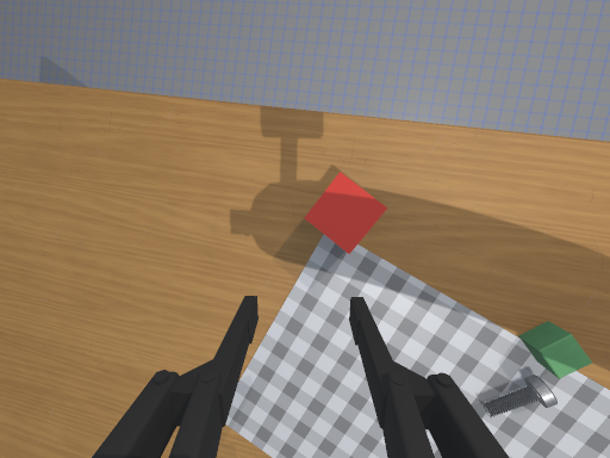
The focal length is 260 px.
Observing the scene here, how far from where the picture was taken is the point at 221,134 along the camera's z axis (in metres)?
0.27

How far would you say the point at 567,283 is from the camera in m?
0.23

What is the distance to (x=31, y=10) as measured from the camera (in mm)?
1209

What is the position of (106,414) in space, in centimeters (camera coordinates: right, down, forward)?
(-23.9, 22.3, 31.8)

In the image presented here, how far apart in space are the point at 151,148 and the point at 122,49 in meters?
1.27

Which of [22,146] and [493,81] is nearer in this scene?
[22,146]

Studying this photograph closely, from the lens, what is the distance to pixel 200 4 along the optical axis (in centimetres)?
107.0

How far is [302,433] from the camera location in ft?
0.90

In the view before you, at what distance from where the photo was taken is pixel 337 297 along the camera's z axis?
259mm

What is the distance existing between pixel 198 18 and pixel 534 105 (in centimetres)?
130.1

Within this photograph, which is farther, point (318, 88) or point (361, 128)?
point (318, 88)

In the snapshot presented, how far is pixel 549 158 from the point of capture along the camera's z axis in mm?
222

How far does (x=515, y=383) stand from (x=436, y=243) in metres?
0.14

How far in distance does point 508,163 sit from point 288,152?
0.638ft

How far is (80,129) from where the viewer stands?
0.30 meters

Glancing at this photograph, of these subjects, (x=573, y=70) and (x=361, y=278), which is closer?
(x=361, y=278)

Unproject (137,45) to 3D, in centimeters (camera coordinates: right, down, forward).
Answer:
(-71.6, -78.3, 113.0)
